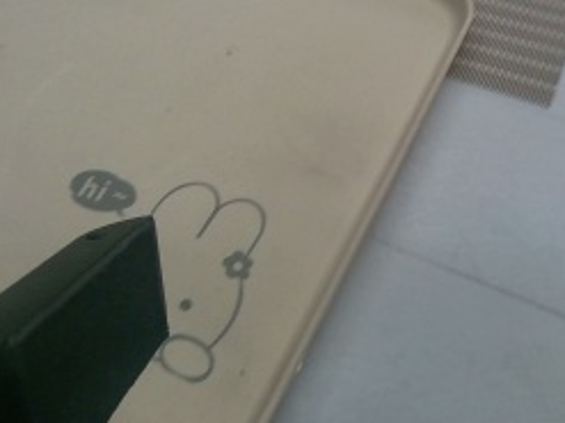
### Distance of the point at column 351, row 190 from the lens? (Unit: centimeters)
20.8 cm

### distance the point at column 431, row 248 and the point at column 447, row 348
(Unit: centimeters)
4.0 cm

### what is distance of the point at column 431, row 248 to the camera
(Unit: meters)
0.191 m

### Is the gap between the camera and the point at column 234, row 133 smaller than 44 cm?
yes

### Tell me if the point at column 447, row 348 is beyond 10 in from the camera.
no

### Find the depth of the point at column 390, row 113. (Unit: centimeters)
22.5 cm

